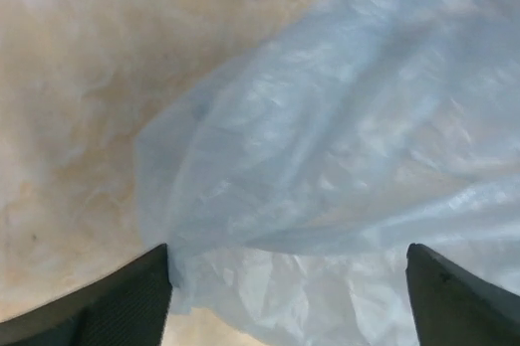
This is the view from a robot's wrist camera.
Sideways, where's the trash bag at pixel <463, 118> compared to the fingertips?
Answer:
My estimate is 9.1 centimeters to the right.
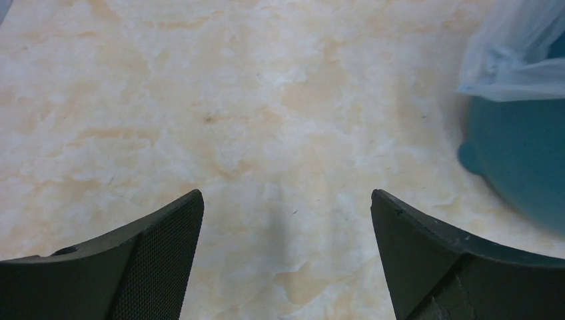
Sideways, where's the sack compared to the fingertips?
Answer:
My estimate is 13.7 centimeters to the right.
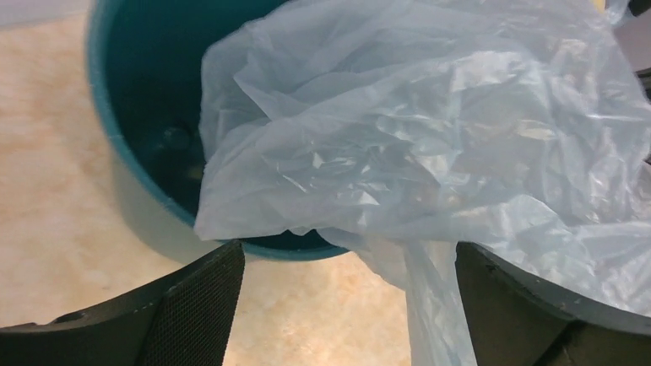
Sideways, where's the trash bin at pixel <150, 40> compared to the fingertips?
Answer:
My estimate is 15.1 centimeters to the left.
